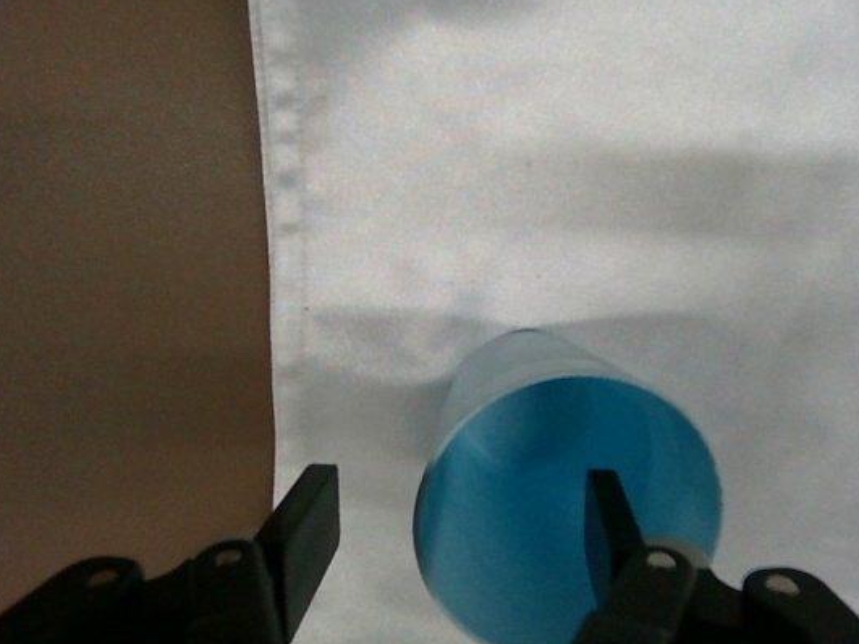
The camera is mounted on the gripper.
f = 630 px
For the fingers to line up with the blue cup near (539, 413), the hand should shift 0.025 m to the right.
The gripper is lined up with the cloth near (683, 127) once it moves 0.074 m to the right and 0.109 m up.
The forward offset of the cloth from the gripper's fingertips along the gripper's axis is 0.064 m.
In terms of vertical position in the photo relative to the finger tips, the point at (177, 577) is further down.
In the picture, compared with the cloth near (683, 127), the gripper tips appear lower.
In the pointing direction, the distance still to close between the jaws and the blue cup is 0.065 m.
